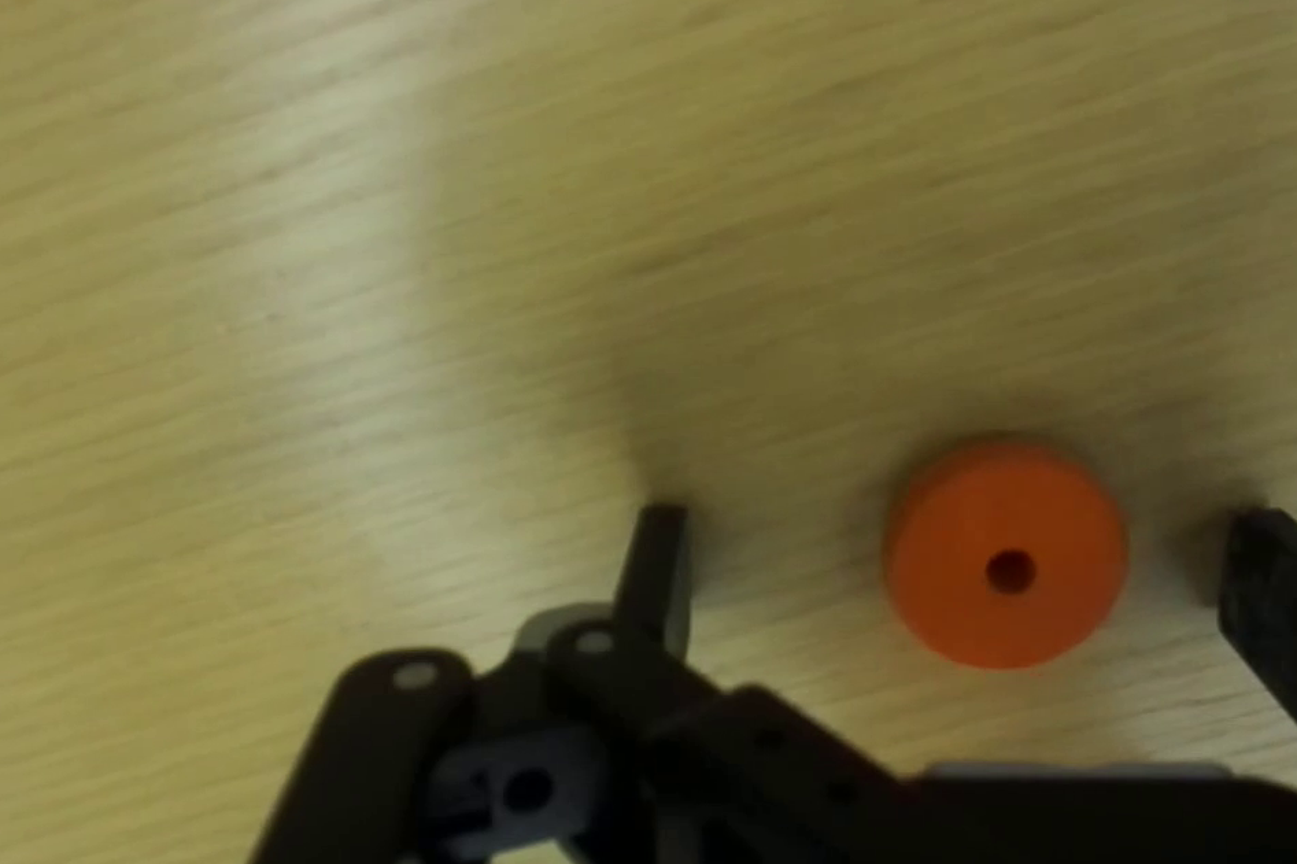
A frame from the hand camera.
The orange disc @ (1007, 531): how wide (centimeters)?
That'd be about 3.6 centimeters.

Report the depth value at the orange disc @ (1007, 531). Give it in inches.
It's roughly 5.8 inches from the lens.

